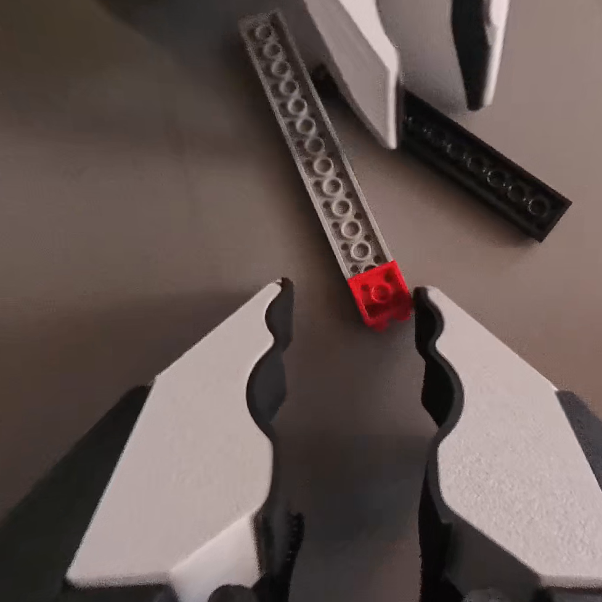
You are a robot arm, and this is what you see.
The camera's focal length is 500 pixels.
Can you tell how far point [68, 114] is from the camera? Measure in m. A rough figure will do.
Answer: Around 0.19 m
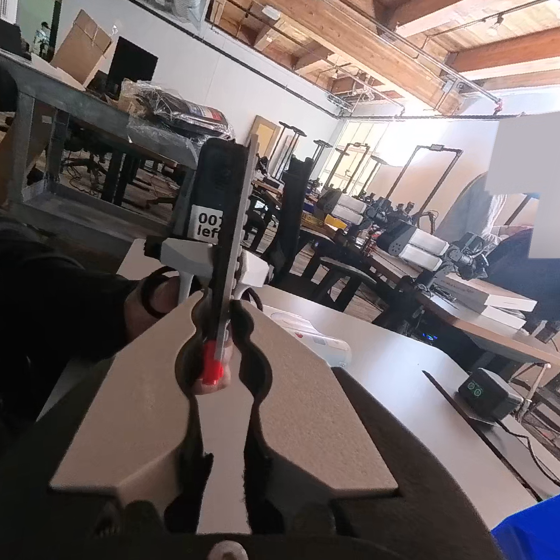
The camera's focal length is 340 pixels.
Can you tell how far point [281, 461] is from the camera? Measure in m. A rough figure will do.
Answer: Around 0.07 m
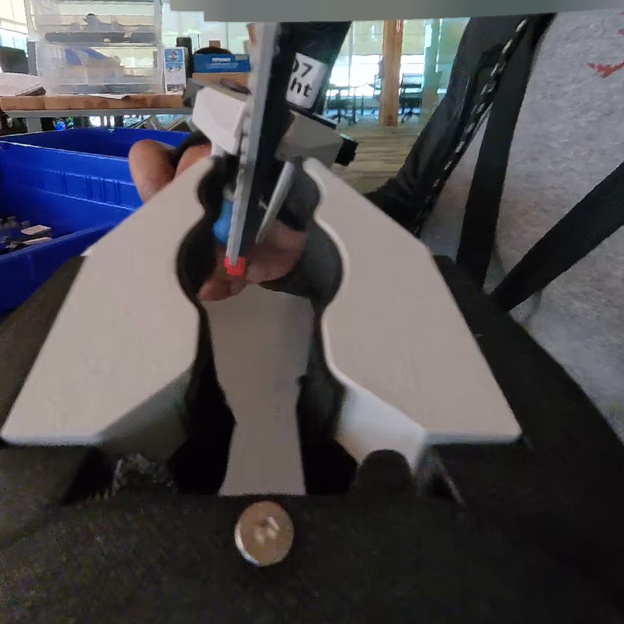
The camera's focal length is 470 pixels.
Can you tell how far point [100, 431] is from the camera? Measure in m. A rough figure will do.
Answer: Around 0.07 m
